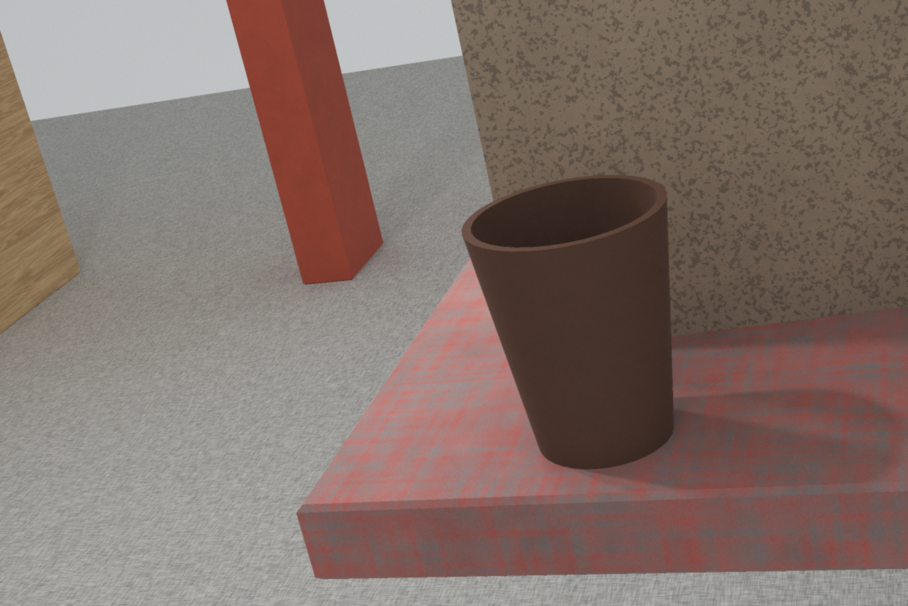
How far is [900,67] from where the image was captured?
46.7 cm

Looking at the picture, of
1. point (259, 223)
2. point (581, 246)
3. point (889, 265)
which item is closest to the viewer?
point (581, 246)

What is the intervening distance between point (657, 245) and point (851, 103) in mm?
109

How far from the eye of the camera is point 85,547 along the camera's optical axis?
2.275 metres

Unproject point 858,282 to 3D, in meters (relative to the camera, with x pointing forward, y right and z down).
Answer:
(0.499, 0.147, -0.008)

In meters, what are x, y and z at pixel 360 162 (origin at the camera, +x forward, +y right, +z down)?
(3.305, -0.227, -0.340)

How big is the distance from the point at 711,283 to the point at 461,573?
0.479 ft

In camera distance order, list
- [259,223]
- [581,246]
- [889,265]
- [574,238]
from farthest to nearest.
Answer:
[259,223] > [889,265] > [574,238] > [581,246]

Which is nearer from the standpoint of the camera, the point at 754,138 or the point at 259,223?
the point at 754,138

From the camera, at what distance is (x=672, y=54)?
1.565 ft

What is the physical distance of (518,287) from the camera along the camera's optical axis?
1.353 ft

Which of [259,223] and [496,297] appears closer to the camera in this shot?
[496,297]

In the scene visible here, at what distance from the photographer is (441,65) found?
5.233 meters

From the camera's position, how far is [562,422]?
43.4cm

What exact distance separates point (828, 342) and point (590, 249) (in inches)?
5.13

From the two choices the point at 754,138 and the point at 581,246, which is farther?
the point at 754,138

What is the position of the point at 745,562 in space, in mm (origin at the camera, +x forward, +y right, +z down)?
(419, 89, 79)

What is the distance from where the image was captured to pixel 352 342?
9.365 feet

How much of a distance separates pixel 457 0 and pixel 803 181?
0.138 meters

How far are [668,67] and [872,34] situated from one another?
69 millimetres

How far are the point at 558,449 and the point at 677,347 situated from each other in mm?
89

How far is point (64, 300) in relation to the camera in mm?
3529

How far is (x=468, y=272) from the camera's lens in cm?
63.0
